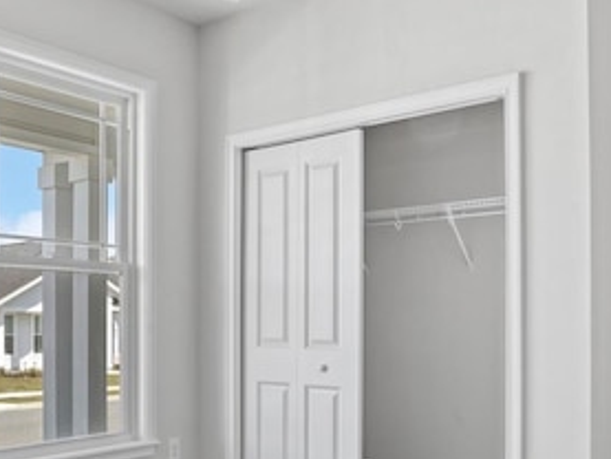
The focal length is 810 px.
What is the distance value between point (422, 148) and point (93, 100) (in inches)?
70.0

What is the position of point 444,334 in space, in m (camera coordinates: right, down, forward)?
(0.76, 0.57, 4.41)

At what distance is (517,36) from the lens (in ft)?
10.9

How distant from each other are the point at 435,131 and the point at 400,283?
87 centimetres

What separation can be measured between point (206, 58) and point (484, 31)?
175 cm

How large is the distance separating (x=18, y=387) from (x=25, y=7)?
1715mm

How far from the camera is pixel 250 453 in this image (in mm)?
4248

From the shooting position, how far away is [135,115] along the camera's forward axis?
14.2 ft

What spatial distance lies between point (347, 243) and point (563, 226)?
1.13m

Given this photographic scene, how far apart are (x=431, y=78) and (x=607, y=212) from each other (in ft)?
3.15

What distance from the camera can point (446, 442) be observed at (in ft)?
14.2

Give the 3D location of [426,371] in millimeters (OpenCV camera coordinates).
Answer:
(675, 792, 4467)

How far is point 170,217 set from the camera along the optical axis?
4398 mm

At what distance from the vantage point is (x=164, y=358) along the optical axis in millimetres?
4291

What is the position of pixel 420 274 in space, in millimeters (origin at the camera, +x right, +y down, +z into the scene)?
(642, 255, 4522)

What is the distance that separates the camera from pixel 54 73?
155 inches

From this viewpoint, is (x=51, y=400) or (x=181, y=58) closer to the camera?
(x=51, y=400)

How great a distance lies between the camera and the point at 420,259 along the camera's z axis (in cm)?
453

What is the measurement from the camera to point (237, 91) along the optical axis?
444cm
